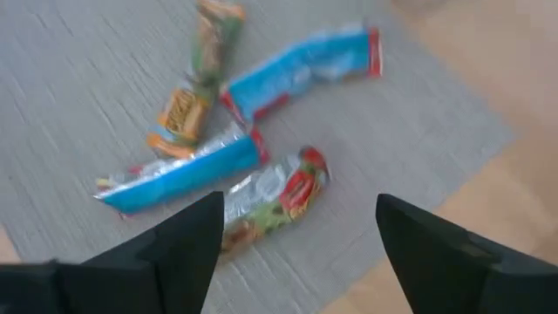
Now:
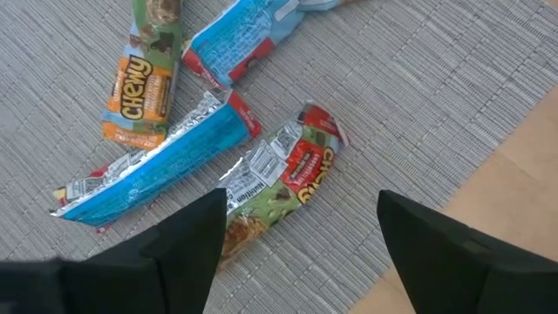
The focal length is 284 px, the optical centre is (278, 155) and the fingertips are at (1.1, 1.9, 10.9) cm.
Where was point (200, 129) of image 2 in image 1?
[224, 150]
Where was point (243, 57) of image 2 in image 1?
[265, 103]
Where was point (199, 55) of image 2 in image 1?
[233, 96]
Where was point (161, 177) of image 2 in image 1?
[186, 182]
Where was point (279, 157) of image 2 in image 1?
[280, 180]
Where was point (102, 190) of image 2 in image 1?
[136, 184]
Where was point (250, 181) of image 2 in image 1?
[255, 196]
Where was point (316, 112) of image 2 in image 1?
[311, 152]
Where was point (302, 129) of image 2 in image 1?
[300, 163]
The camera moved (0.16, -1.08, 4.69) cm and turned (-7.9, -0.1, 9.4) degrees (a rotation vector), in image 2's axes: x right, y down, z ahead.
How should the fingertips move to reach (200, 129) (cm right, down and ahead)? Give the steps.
Match in image 1: (224, 150)
Lens distortion: small
Without the rotation = (224, 150) rotated by (7.9, 0.1, -9.4) degrees = (221, 120)
Shift in x = 221 - 200 = 21 px
Pixels from centre = 221 - 278 = -57 px
Depth = (focal length × move right - pixels from centre × move ahead) / shift = (284 × 0.16 - (-57) × 4.69) / 21 = (45.44 - (-267.33)) / 21 = 312.77 / 21 = 14.9 cm
Right of the camera = (x - centre x) × depth / focal length = (200 - 278) × 14.9 / 284 = -4.1 cm
Down from the camera = (y - centre y) × depth / focal length = (129 - 155) × 14.9 / 284 = -1.4 cm
From the fingertips = (right, down, depth) - fingertips = (-4.1, -1.4, 14.9) - (1.1, 1.9, 10.9) = (-5.2, -3.3, 4.0) cm
Between the fingers? no
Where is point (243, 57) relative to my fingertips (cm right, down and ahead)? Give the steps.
Match in image 1: (265, 103)
Lens distortion: small
Without the rotation = (265, 103) rotated by (7.9, 0.1, -9.4) degrees = (253, 64)
Shift in x = 253 - 243 = 10 px
Pixels from centre = 253 - 278 = -25 px
Depth = (focal length × move right - pixels from centre × move ahead) / shift = (284 × 0.16 - (-25) × 4.69) / 10 = (45.44 - (-117.25)) / 10 = 162.69 / 10 = 16.3 cm
Right of the camera = (x - centre x) × depth / focal length = (243 - 278) × 16.3 / 284 = -2.0 cm
Down from the camera = (y - centre y) × depth / focal length = (57 - 155) × 16.3 / 284 = -5.6 cm
From the fingertips = (right, down, depth) - fingertips = (-2.0, -5.6, 16.3) - (1.1, 1.9, 10.9) = (-3.1, -7.5, 5.4) cm
Between the fingers? no
